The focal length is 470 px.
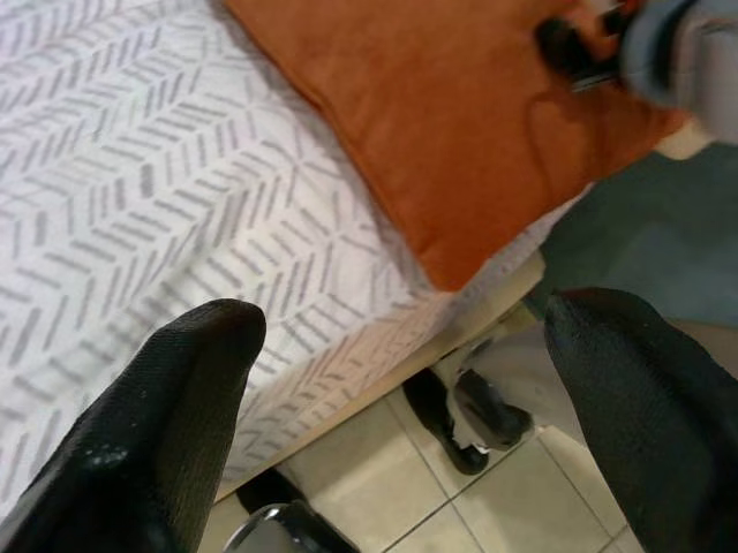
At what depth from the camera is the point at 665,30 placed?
9.27 inches

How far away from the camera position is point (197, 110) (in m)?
0.373

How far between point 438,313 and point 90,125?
0.335 m

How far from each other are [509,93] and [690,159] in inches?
11.54

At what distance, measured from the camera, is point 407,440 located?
75.9cm

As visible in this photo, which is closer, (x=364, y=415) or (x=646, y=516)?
(x=646, y=516)

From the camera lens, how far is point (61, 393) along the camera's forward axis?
0.291m

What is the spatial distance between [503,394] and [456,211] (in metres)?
0.251

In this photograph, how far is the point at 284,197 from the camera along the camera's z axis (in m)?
0.355

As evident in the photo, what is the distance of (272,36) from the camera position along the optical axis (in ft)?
1.151

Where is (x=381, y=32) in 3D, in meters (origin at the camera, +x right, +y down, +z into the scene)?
(0.005, -0.164, 0.310)

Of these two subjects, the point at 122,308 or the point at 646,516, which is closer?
the point at 646,516

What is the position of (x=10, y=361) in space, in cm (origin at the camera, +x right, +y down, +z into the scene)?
(-22.7, 5.2, 29.0)

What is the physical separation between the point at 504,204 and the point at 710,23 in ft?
0.438

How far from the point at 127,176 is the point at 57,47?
5.85 inches

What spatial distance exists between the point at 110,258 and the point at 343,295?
0.163 meters

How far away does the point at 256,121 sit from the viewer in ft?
1.229

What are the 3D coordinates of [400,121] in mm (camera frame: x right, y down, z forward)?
(18, -102, 304)

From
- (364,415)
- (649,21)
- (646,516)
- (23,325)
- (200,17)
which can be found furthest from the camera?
(364,415)

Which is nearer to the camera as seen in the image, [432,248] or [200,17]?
[432,248]

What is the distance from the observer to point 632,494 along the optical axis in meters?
0.072

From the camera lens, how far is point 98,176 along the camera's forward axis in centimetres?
34.1

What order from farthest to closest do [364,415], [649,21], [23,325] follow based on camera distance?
[364,415] → [23,325] → [649,21]
